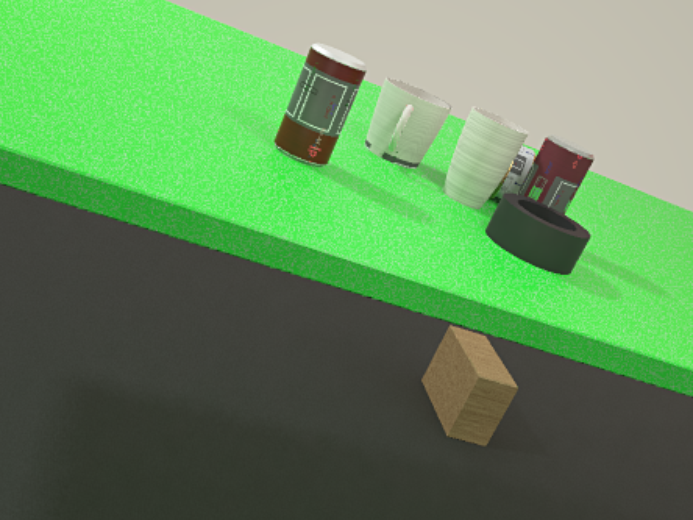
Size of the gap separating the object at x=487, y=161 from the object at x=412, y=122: 4.0 cm
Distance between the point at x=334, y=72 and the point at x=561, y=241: 30.9 cm
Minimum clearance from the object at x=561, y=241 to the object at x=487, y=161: 4.9 cm
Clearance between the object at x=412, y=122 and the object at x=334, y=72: 12.4 cm
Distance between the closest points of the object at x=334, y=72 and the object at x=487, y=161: 17.7 cm
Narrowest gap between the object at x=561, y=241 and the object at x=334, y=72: 20.2 cm
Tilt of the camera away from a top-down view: 71 degrees
